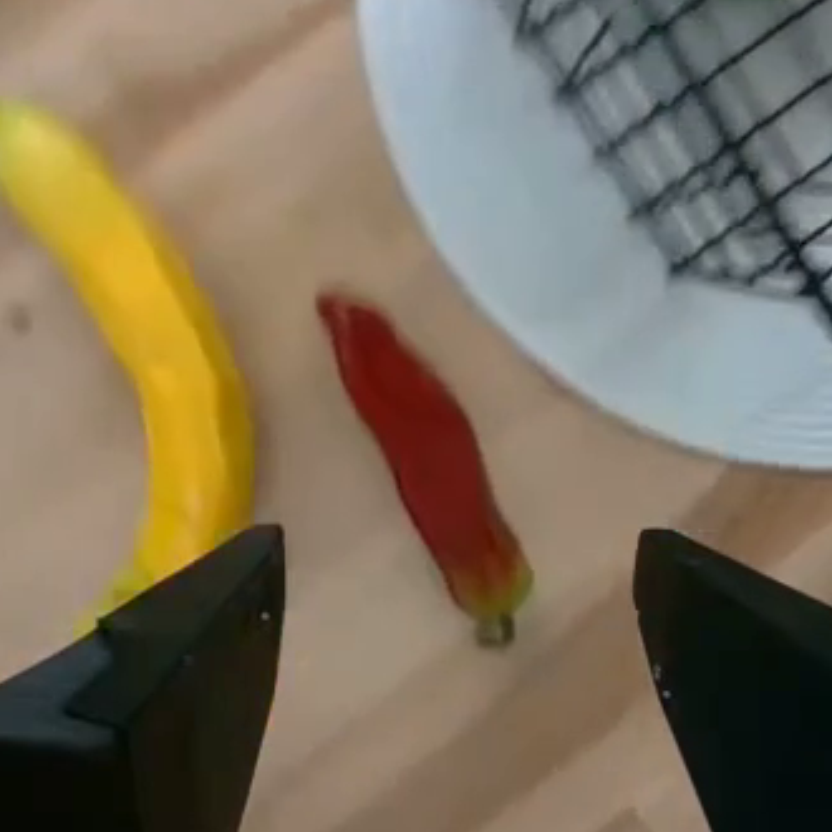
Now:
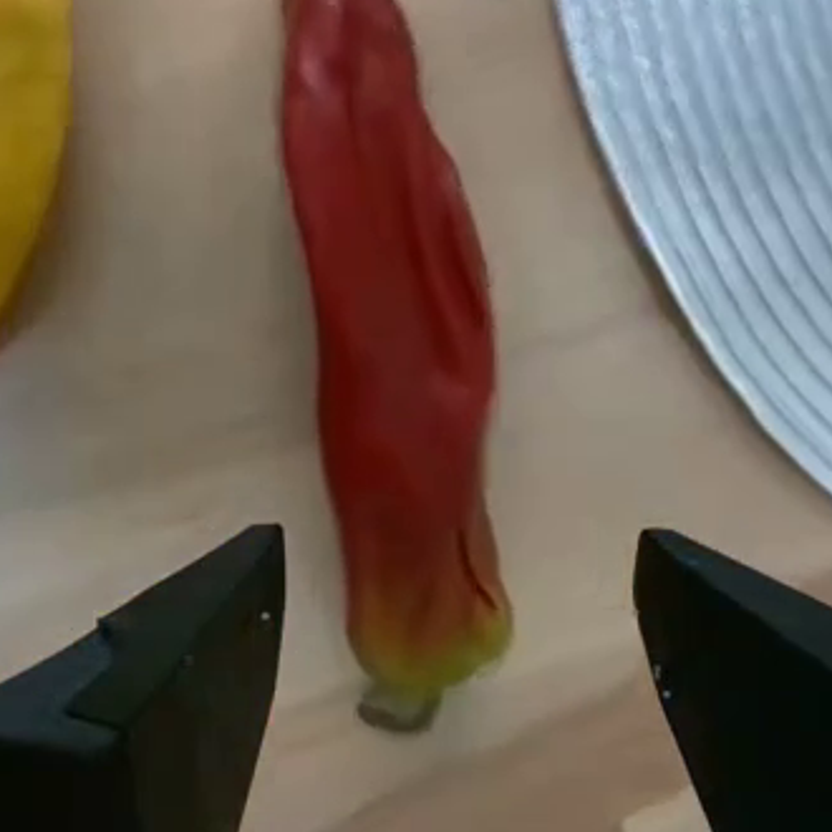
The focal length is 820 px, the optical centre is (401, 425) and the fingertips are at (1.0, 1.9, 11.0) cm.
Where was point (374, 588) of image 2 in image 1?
[455, 573]
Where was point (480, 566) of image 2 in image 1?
[504, 549]
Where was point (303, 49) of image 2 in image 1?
[343, 350]
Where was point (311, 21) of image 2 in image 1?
[340, 335]
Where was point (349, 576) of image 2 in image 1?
[443, 574]
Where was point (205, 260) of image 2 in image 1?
[330, 446]
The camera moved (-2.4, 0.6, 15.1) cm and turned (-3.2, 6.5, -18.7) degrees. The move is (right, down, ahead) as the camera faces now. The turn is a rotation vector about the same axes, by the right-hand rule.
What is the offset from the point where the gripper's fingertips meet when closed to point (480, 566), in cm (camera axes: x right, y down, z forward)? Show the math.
Match in image 1: (504, 549)
Lens distortion: small
With the camera's turn undone = (504, 549) rotated by (3.2, -6.5, 18.7) degrees = (374, 514)
Shift in x = 374 - 480 = -106 px
Pixels from centre = 374 - 401 = -27 px
Depth = (focal length · move right - pixels from centre · move ahead) / shift = (820 · (-2.4) - (-27) · 15.1) / (-106) = (-1968 - (-407.7)) / (-106) = -1560.3 / (-106) = 14.7 cm
Right of the camera = (x - centre x) · depth / focal length = (480 - 401) · 14.7 / 820 = 1.4 cm
Down from the camera = (y - centre y) · depth / focal length = (566 - 425) · 14.7 / 820 = 2.5 cm
From the fingertips = (right, down, depth) - fingertips = (1.4, 2.5, 14.7) - (1.0, 1.9, 11.0) = (0.4, 0.6, 3.7) cm
Between the fingers? no
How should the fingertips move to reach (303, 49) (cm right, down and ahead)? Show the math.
Match in image 1: (343, 350)
Lens distortion: small
With the camera's turn undone = (343, 350) rotated by (3.2, -6.5, 18.7) degrees = (285, 273)
Shift in y = 273 - 49 = 224 px
Pixels from centre = 273 - 425 = -152 px
Depth = (focal length · move down - pixels from centre · move ahead) / shift = (820 · 0.6 - (-152) · 15.1) / 224 = (492 - (-2295.2)) / 224 = 2787.2 / 224 = 12.4 cm
Right of the camera = (x - centre x) · depth / focal length = (303 - 401) · 12.4 / 820 = -1.5 cm
Down from the camera = (y - centre y) · depth / focal length = (49 - 425) · 12.4 / 820 = -5.7 cm
From the fingertips = (right, down, depth) - fingertips = (-1.5, -5.7, 12.4) - (1.0, 1.9, 11.0) = (-2.5, -7.6, 1.4) cm
Between the fingers? no
